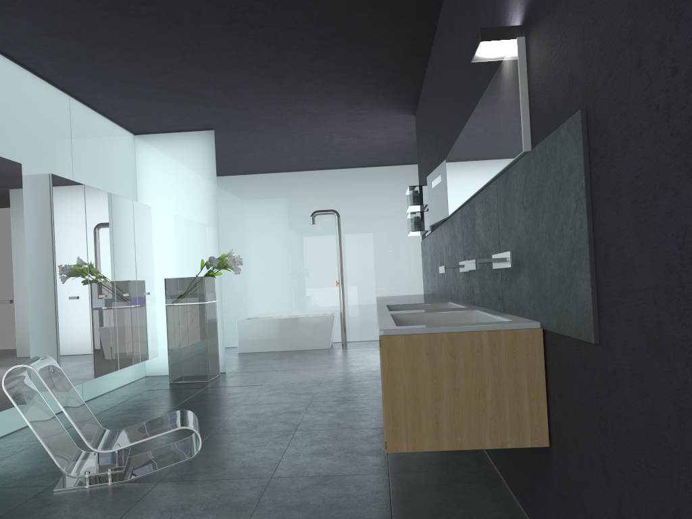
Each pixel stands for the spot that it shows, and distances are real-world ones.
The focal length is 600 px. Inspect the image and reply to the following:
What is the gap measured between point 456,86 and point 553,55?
2617 millimetres

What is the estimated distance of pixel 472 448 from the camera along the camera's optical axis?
269cm

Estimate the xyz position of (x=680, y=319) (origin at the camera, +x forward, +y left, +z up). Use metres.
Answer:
(1.49, -0.83, -0.12)

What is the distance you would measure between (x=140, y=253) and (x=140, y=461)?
172 inches

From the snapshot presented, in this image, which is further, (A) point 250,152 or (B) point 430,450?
(A) point 250,152

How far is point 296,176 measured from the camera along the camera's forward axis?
13099 millimetres

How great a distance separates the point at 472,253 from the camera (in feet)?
14.5

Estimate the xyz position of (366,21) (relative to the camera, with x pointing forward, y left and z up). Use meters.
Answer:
(5.74, -0.20, 2.40)

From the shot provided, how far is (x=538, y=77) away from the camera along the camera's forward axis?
2.58m

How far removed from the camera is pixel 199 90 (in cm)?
748

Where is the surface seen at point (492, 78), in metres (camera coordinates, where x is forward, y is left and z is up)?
(3.51, -0.86, 1.14)

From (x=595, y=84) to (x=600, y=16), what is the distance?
203 mm

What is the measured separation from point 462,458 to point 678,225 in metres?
3.18

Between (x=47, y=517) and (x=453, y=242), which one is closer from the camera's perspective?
(x=47, y=517)

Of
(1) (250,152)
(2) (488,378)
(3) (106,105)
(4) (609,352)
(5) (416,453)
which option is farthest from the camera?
(1) (250,152)

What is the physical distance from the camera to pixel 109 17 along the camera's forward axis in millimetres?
5377

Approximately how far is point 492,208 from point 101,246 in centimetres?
519

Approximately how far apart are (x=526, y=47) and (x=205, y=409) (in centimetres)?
515

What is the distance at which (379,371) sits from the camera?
339 inches

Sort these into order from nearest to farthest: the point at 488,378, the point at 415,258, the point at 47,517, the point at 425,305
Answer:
1. the point at 488,378
2. the point at 47,517
3. the point at 425,305
4. the point at 415,258

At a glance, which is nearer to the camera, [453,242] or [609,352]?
[609,352]

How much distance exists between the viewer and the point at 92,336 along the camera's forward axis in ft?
22.3

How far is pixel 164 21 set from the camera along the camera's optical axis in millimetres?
5515
